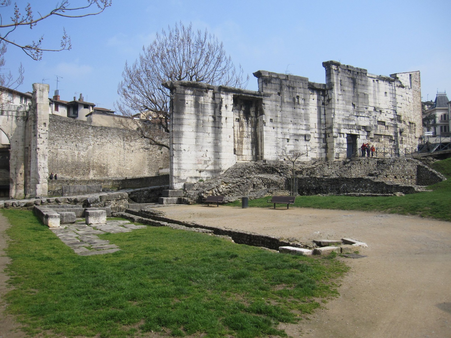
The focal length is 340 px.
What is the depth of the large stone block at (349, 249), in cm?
668.4
